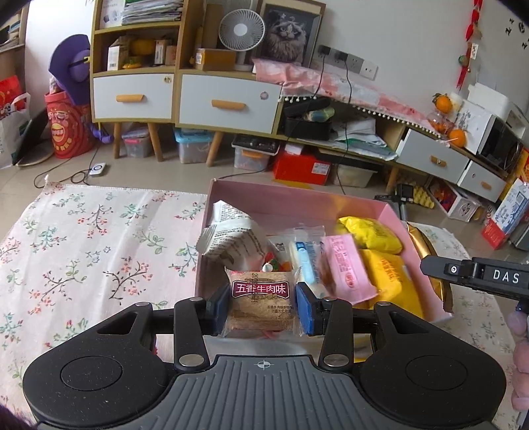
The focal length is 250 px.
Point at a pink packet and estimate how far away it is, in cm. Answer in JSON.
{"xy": [353, 287], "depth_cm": 21.8}
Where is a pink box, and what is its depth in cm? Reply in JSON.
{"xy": [278, 208], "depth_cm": 31.6}
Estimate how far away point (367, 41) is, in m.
0.84
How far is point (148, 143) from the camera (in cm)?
94.0
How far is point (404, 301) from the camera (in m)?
0.20
